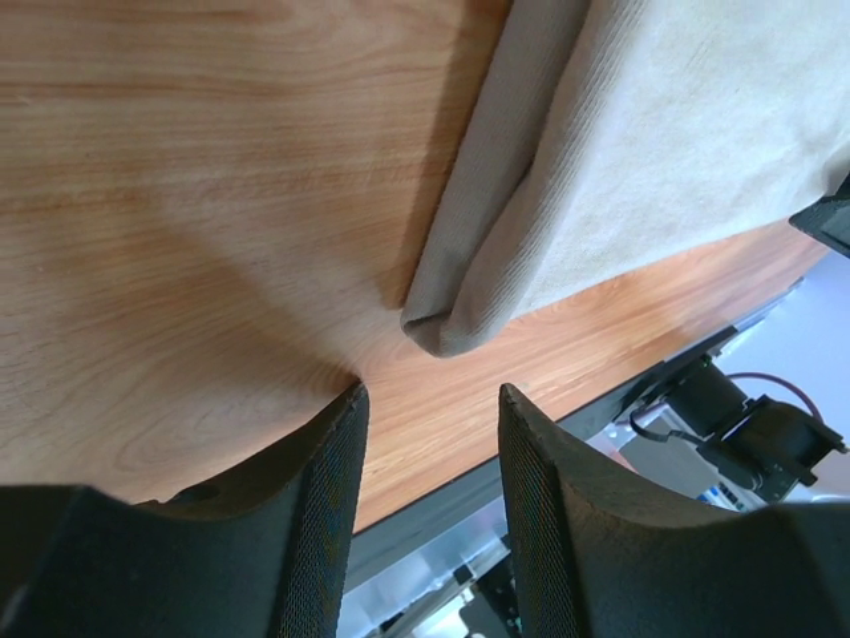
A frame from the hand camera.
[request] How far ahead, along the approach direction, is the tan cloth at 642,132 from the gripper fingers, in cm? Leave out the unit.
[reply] 2.4
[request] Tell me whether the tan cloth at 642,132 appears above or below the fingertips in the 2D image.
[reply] above
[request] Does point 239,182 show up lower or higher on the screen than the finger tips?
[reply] higher
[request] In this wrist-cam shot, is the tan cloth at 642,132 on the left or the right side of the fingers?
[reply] right
